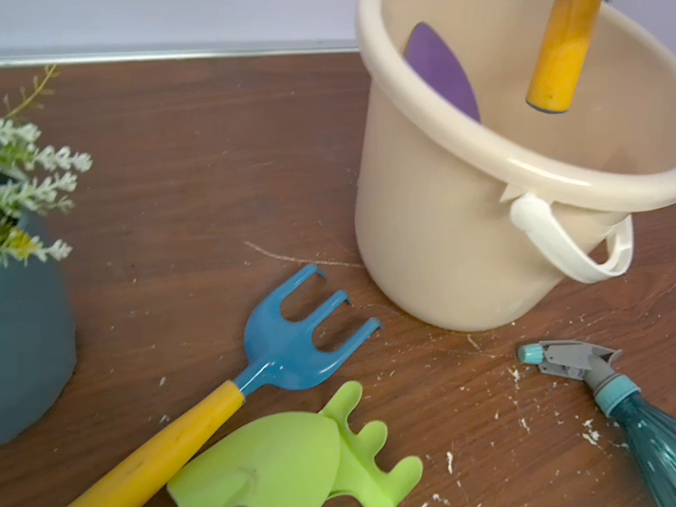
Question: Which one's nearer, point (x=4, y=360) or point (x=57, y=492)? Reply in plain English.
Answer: Point (x=4, y=360) is nearer the lens.

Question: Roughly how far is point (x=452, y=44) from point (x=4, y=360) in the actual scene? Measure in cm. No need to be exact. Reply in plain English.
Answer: That's roughly 33 centimeters.

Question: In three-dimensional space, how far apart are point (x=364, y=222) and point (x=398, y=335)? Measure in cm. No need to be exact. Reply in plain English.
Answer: About 9 centimeters apart.

